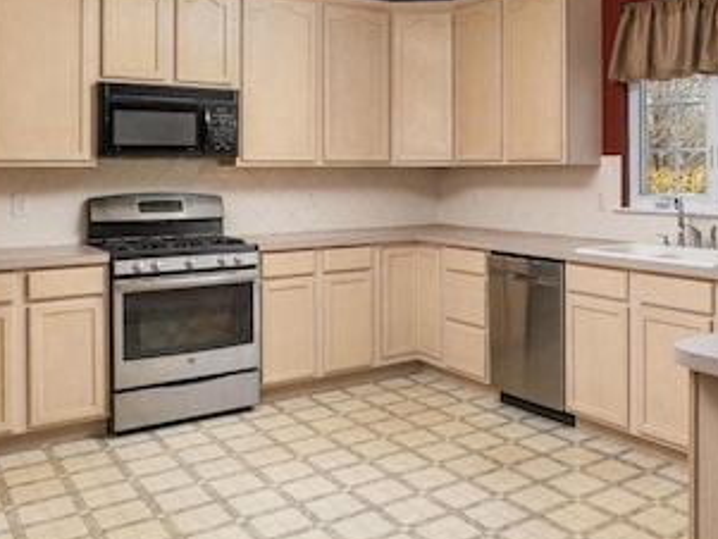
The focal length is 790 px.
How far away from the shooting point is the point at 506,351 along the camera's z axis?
13.8ft

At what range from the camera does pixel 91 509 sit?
131 inches

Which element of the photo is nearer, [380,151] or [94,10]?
[94,10]

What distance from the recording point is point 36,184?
4460mm

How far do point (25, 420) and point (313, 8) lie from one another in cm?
265

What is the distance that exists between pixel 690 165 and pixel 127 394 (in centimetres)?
303

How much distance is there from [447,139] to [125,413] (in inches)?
93.8

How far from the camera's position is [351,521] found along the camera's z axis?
303 centimetres

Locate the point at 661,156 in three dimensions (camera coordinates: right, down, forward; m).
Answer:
(1.61, -0.60, 3.97)

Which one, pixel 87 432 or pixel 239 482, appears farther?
pixel 87 432

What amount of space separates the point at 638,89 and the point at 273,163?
214 centimetres

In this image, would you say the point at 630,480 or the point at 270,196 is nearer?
the point at 630,480

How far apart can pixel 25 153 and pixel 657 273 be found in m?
3.04

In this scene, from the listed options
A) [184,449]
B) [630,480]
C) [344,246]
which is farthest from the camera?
[344,246]

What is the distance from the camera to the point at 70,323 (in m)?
4.04

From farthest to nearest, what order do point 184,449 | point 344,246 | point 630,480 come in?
point 344,246 > point 184,449 > point 630,480

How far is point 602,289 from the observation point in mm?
3566

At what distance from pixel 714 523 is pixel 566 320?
2216mm

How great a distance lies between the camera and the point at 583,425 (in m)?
3.84

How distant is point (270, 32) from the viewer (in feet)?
15.2

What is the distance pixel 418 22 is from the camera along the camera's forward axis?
4939 mm

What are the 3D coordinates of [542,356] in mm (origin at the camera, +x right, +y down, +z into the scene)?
(942, 444, 3962)

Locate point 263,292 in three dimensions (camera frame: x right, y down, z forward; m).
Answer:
(-0.49, 0.11, 4.50)
